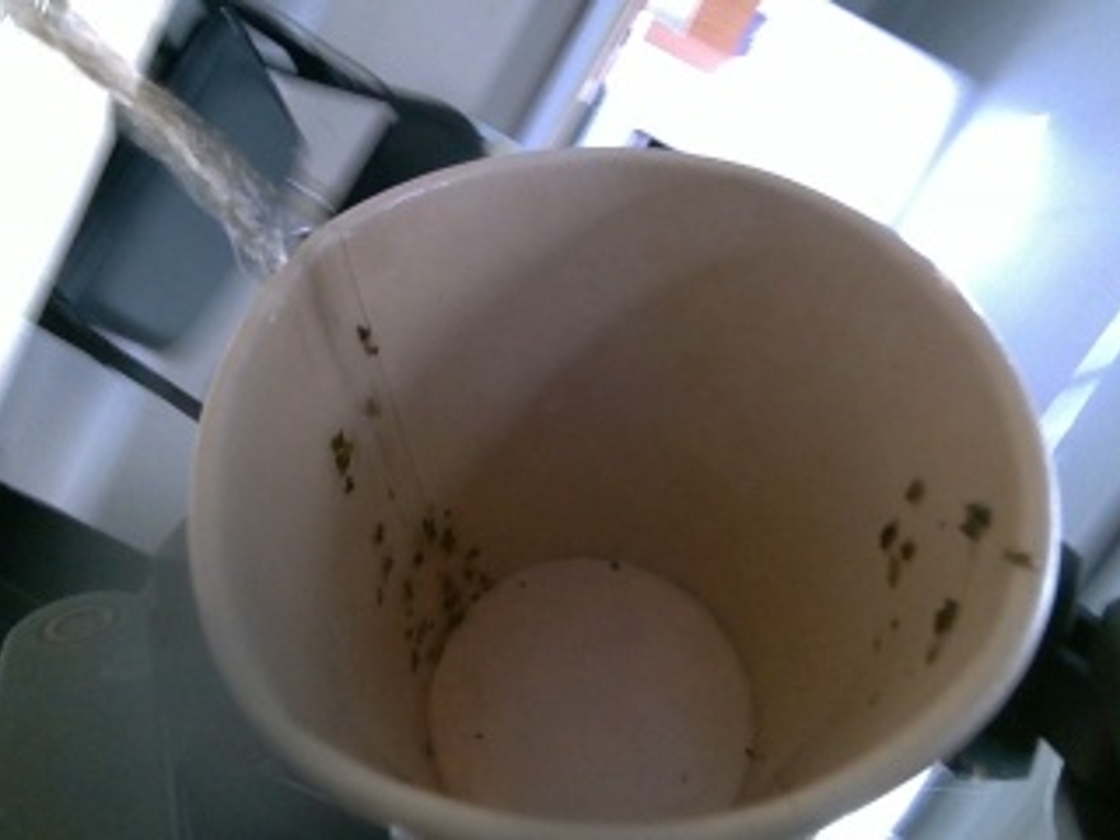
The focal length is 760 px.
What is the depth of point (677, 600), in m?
0.163
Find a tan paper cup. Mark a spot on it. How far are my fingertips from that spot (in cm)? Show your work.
Where the fingertips would meet: at (566, 463), depth ≈ 11.2 cm
Tan paper cup: at (624, 488), depth ≈ 15.5 cm
Ahead = object depth − fingertip depth = 15.5 − 11.2 = 4.3 cm
Right of the fingertips ≈ 1.5 cm
Down from the fingertips ≈ 0.8 cm
Straight-line distance = √(ahead² + right² + down²) = √(4.3² + 1.5² + 0.8²) = 4.6 cm
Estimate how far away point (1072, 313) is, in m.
1.987
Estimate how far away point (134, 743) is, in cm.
5.5
